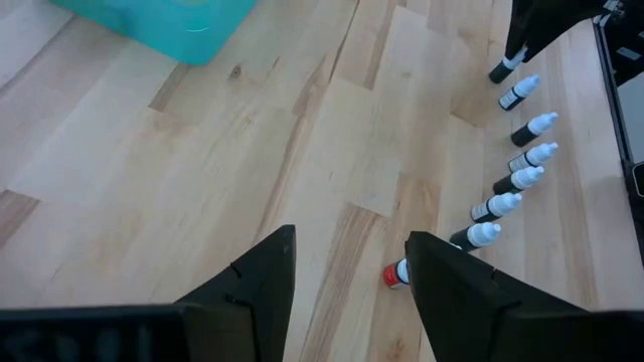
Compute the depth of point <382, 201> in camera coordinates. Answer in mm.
280 mm
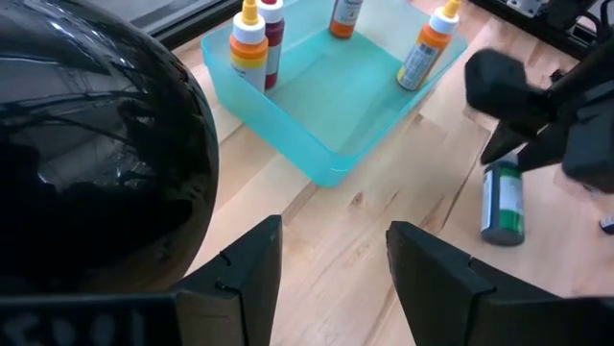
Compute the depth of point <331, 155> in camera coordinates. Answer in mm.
252 mm
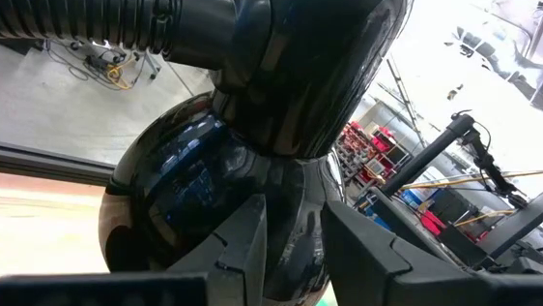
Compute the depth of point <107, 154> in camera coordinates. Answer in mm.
1800 mm
